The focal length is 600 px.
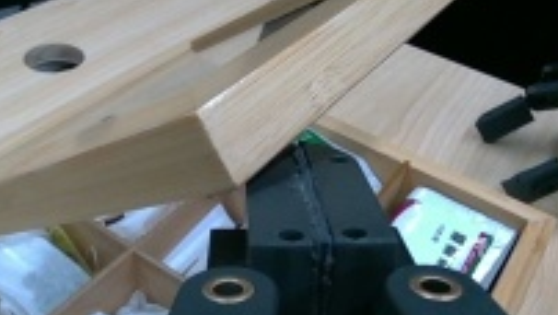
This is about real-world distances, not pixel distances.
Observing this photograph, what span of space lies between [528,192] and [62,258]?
0.30 metres

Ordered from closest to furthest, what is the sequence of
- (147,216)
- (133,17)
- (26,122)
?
(147,216), (26,122), (133,17)

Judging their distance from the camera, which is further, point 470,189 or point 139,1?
point 139,1

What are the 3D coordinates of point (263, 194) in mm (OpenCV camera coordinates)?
(-3, 6, 99)

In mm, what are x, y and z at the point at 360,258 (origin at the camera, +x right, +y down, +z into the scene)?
(11, 14, 84)

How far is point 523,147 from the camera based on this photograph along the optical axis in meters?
0.49

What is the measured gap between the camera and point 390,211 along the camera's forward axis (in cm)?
31.9

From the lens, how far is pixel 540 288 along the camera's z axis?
370 mm

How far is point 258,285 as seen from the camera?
76 mm

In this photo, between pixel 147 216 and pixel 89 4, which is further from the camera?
pixel 89 4

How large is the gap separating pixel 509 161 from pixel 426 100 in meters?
0.09

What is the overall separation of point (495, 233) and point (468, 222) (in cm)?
1.4

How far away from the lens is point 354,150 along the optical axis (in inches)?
13.40

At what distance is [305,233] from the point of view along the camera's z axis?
8.7 cm

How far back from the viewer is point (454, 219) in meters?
0.31

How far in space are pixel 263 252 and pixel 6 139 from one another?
380 mm

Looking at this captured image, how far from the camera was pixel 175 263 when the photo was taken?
0.919ft
